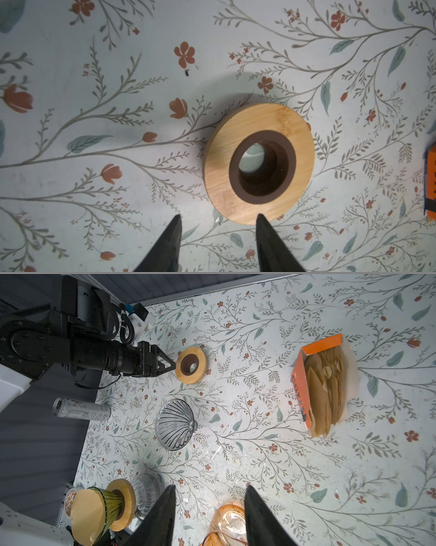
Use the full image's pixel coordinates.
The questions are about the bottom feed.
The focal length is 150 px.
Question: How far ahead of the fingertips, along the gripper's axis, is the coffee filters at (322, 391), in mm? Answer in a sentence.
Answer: The fingertips would draw level with the coffee filters at (322, 391) after a forward move of 151 millimeters.

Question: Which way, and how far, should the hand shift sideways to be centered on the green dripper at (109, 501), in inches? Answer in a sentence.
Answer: The side offset from the fingertips to the green dripper at (109, 501) works out to 7.8 inches to the left.

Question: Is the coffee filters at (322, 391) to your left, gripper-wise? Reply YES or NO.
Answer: NO

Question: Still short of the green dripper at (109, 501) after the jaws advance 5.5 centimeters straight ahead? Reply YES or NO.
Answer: YES

